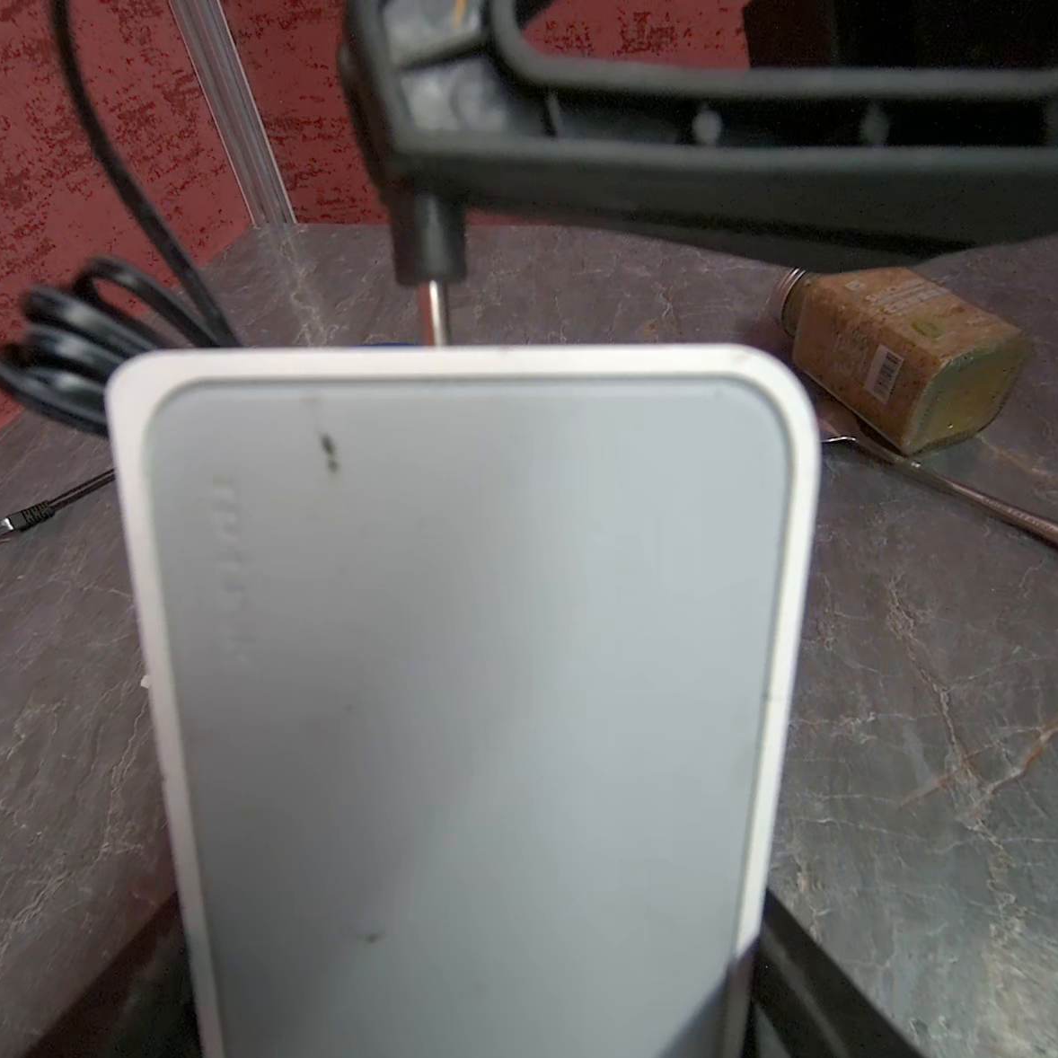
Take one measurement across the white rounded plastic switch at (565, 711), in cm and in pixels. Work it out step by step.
Physical size ≈ 7.0 cm
Edge pixels: (151, 715), (790, 710)
Size in pixels = √((790 − 151)² + (715 − 710)²) = 639 px
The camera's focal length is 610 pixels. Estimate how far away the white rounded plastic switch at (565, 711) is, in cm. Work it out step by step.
Distance from the camera = focal length × physical size ÷ size in pixels = 610 × 7.0 ÷ 639 = 6.7 cm
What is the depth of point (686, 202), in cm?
6.1
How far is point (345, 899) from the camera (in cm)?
7.1
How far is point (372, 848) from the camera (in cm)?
6.9
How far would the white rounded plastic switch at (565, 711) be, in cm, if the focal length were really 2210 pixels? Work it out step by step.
Distance from the camera = focal length × physical size ÷ size in pixels = 2210 × 7.0 ÷ 639 = 24.2 cm
